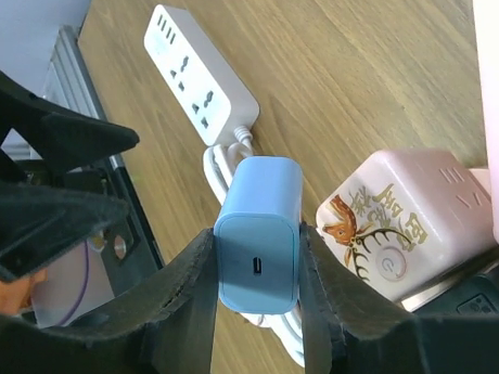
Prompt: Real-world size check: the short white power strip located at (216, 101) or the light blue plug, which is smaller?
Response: the light blue plug

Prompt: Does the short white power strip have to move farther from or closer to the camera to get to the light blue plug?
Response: closer

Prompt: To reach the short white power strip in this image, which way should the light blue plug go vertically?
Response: up

